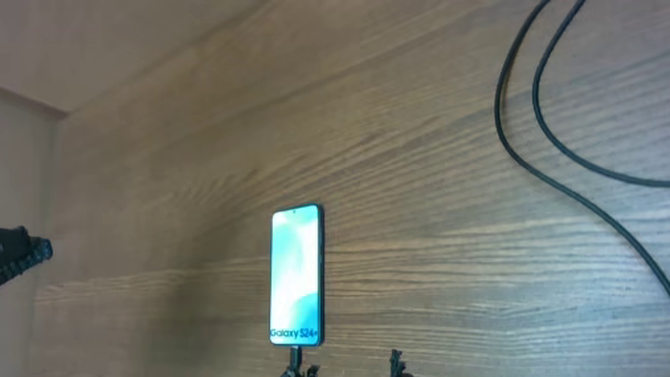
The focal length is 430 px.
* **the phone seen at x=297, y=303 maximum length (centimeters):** 15.7
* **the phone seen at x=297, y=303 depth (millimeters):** 483
